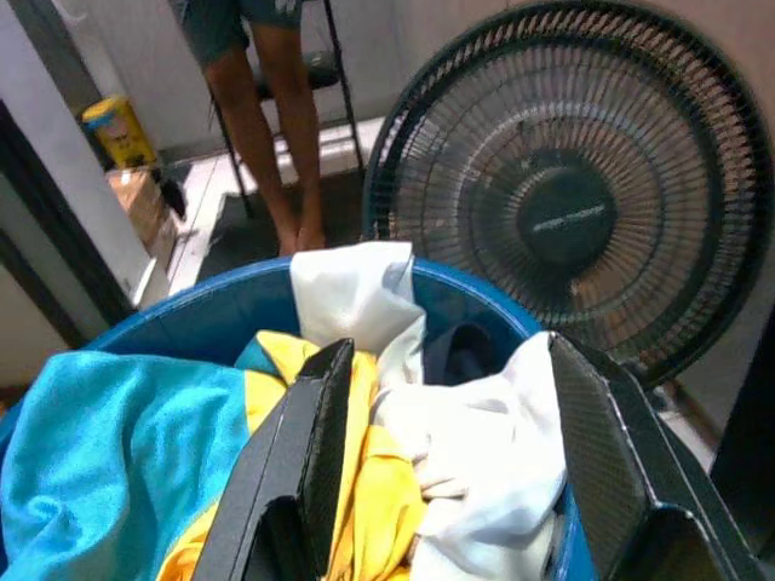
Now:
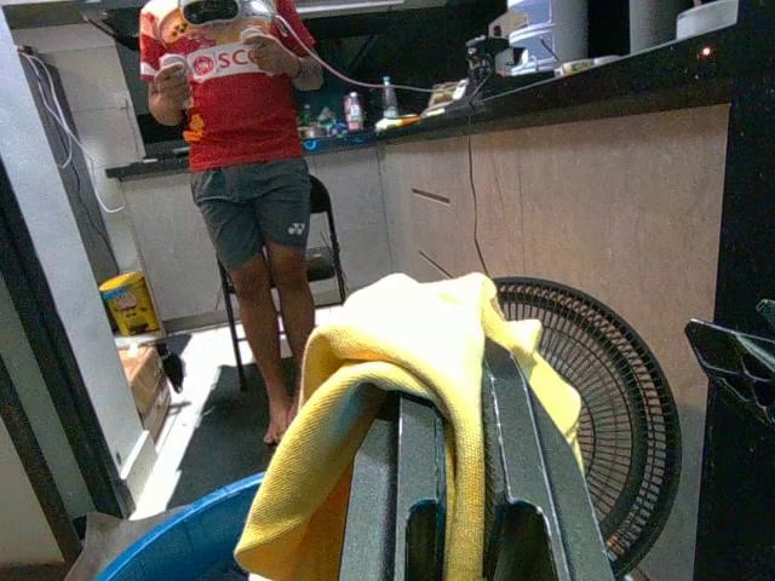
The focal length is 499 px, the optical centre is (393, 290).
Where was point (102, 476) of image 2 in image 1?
[113, 302]
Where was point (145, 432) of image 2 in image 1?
[153, 260]
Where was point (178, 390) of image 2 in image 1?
[183, 219]
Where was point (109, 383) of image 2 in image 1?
[100, 208]
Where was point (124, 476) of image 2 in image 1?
[136, 302]
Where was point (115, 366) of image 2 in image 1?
[103, 189]
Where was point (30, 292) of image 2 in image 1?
out of view
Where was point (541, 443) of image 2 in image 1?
on the gripper
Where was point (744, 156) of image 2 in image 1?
out of view
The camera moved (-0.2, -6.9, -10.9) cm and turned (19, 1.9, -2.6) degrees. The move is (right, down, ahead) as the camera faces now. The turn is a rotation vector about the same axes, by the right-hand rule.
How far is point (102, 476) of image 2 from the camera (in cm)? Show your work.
Same point in image 1: (113, 302)
Lens distortion: small
With the camera's turn undone = (113, 302) rotated by (-19, -1.9, 2.6) degrees = (68, 463)
Shift in x = 68 − 102 = -34 px
Pixels from centre = 68 − 393 = -325 px
Depth = (focal length × move right − pixels from centre × move ahead) ÷ shift = (499 × (-0.2) − (-325) × (-10.9)) ÷ (-34) = (-99.8 − 3542.5) ÷ (-34) = -3642.3 ÷ (-34) = 107.1 cm
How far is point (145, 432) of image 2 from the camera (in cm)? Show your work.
Same point in image 1: (153, 260)
Lens distortion: small
With the camera's turn undone = (153, 260) rotated by (-19, -1.9, 2.6) degrees = (122, 418)
Shift in x = 122 − 145 = -23 px
Pixels from centre = 122 − 393 = -271 px
Depth = (focal length × move right − pixels from centre × move ahead) ÷ shift = (499 × (-0.2) − (-271) × (-10.9)) ÷ (-23) = (-99.8 − 2953.9) ÷ (-23) = -3053.7 ÷ (-23) = 132.8 cm
